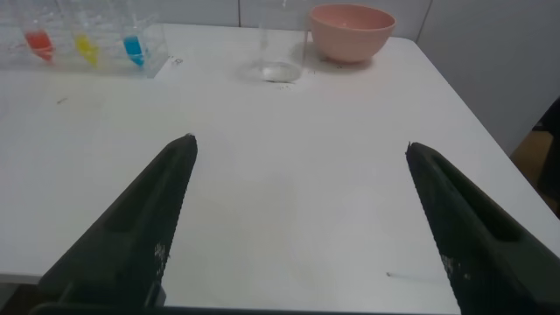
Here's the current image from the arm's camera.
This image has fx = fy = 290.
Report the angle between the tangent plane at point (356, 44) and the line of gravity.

20°

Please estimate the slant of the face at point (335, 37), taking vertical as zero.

18°

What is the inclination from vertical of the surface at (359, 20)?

17°

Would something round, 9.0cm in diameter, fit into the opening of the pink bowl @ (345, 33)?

Yes

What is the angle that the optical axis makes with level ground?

42°

